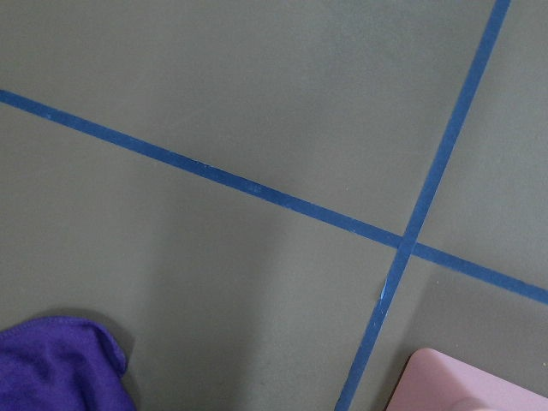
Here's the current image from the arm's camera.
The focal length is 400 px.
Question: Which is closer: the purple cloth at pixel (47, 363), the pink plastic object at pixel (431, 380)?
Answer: the pink plastic object

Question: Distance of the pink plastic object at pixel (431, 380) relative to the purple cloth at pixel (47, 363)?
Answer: 0.280 meters

